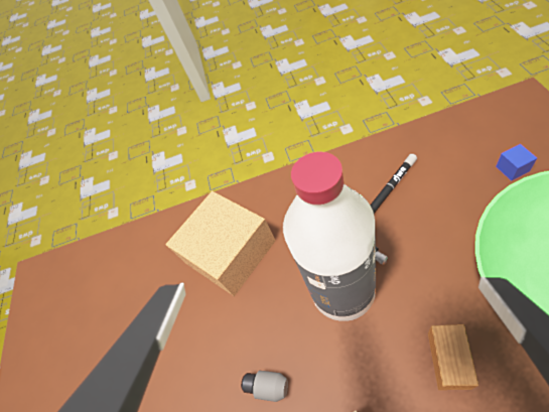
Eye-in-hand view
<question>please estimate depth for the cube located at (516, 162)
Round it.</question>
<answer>15 inches</answer>
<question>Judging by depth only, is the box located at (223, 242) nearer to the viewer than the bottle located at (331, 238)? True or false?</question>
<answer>False</answer>
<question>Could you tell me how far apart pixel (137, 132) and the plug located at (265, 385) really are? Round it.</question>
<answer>74 inches</answer>
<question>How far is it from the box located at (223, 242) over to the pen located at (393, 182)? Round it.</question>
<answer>8 inches</answer>
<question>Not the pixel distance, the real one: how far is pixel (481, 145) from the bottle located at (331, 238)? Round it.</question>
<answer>12 inches</answer>
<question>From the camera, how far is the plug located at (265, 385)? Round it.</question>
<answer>12 inches</answer>
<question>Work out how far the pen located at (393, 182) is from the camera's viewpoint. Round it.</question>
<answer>16 inches</answer>
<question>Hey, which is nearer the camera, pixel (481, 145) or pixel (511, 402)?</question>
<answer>Pixel (511, 402)</answer>
